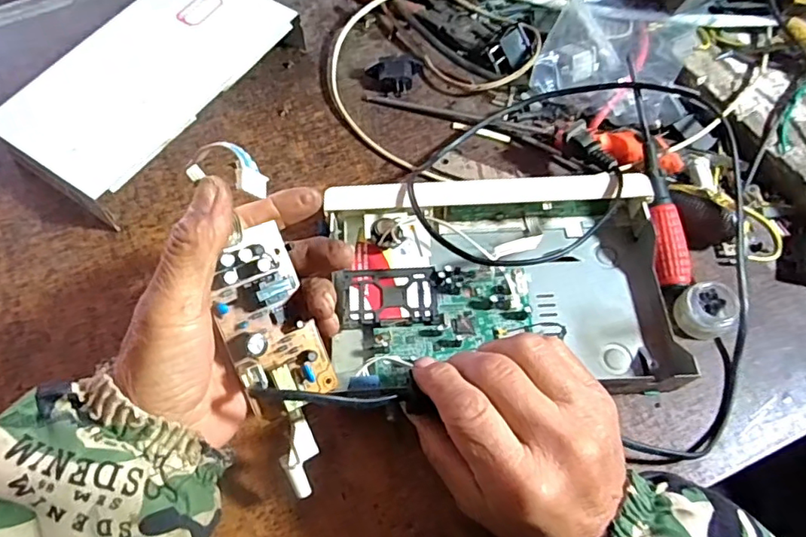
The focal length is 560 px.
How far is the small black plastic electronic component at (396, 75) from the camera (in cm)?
45.8
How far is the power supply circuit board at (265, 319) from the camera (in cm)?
29.9
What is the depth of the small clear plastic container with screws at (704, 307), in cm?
36.4
